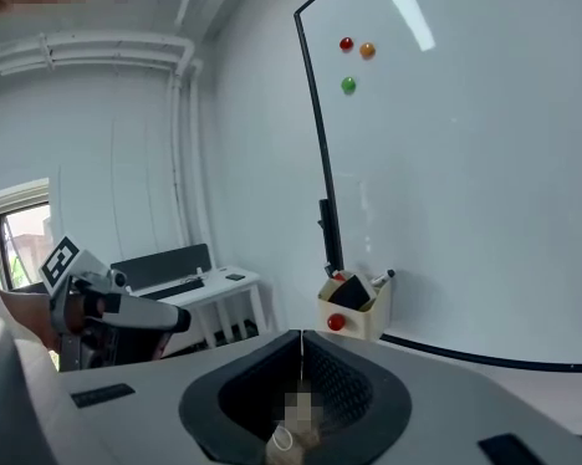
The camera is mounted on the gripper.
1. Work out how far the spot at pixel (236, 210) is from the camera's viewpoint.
161.5 centimeters
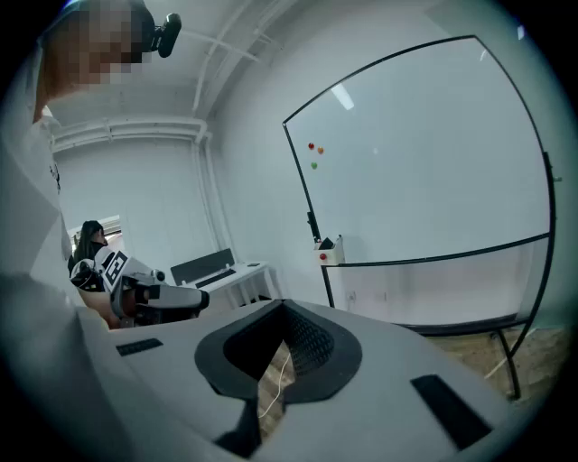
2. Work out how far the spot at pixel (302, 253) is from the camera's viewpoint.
131.6 centimeters
